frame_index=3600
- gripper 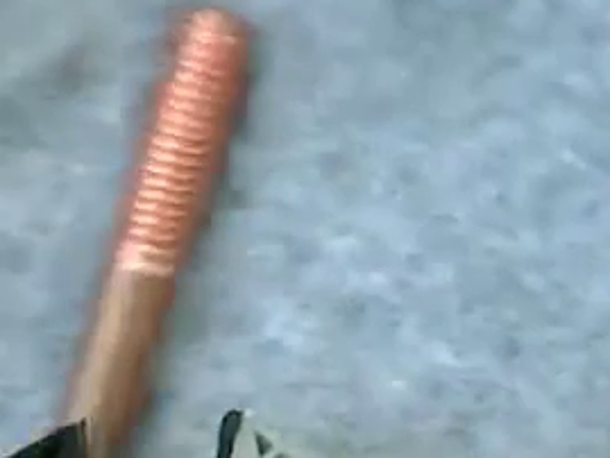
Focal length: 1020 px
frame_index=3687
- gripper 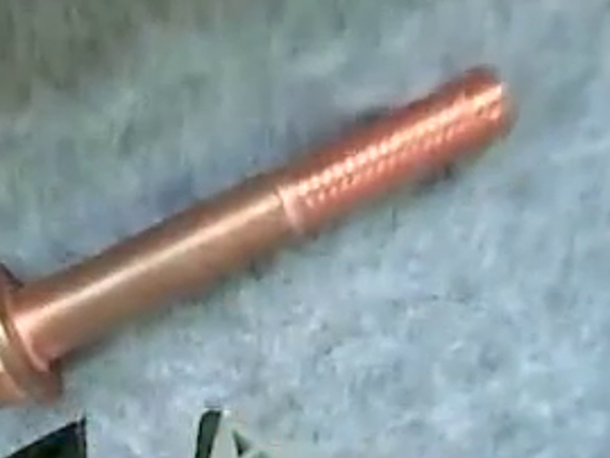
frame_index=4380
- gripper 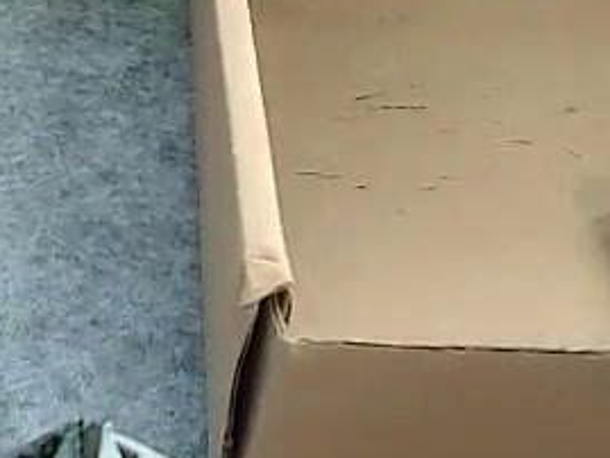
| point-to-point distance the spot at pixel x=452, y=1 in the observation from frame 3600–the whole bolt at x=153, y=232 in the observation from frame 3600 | 4.3 cm |
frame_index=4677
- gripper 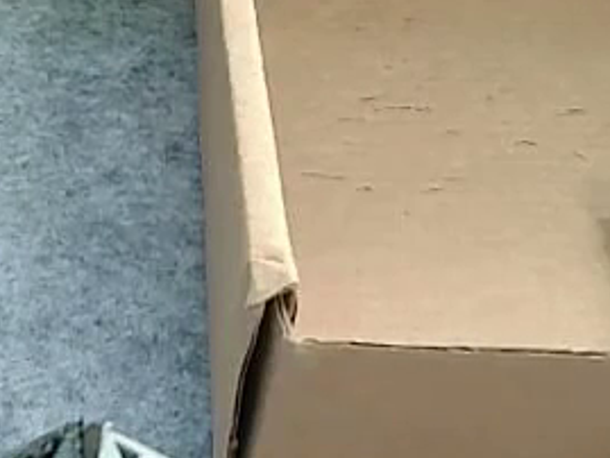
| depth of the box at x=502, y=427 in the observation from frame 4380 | 16.5 cm |
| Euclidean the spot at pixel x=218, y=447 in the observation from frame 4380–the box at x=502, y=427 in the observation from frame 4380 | 4.8 cm |
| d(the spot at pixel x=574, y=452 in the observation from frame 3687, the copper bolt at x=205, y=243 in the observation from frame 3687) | 6.2 cm |
